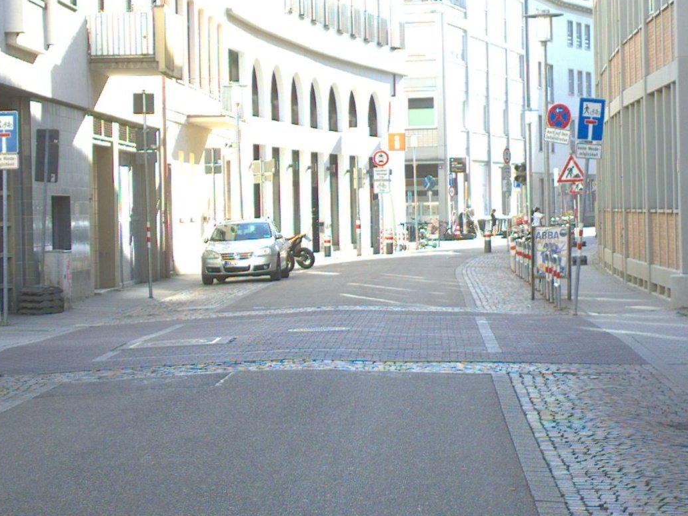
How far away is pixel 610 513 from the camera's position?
1177 cm

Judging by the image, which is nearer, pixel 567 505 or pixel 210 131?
pixel 567 505

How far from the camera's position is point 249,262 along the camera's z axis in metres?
51.2

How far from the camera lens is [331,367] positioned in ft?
72.0

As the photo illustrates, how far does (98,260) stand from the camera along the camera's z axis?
4225 centimetres

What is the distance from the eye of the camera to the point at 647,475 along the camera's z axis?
13.5 m

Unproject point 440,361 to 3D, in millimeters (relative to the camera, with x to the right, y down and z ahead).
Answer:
(971, 1029, 22997)

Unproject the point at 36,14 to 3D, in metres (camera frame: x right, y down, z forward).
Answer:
(-4.71, -3.71, 35.04)

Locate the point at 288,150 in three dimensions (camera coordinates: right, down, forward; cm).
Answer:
(-194, -372, 7949)

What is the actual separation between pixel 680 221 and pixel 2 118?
446 inches

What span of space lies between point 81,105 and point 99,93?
1510 mm

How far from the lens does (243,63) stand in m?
69.9

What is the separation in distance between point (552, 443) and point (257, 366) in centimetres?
763

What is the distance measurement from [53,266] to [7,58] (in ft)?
15.3

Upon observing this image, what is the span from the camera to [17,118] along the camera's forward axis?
34483 mm

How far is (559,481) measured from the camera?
13.1 m

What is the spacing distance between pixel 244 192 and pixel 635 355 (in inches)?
1776

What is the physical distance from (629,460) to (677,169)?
2469cm

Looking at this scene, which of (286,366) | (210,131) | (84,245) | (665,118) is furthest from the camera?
(210,131)

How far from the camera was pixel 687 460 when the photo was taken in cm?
1432

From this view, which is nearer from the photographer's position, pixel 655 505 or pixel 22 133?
pixel 655 505

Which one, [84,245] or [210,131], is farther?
[210,131]

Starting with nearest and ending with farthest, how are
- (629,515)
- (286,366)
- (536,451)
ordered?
1. (629,515)
2. (536,451)
3. (286,366)
